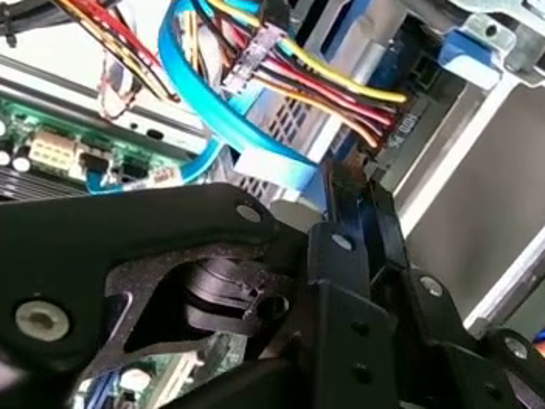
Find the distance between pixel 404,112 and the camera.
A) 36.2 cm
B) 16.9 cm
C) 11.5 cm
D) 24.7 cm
B
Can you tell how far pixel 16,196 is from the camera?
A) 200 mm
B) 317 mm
B
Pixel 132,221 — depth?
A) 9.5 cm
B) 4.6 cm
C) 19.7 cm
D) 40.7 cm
A
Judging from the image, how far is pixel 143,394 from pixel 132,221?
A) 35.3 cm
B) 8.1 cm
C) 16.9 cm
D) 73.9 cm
A
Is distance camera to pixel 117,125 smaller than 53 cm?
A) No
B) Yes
B
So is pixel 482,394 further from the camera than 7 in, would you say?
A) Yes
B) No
B
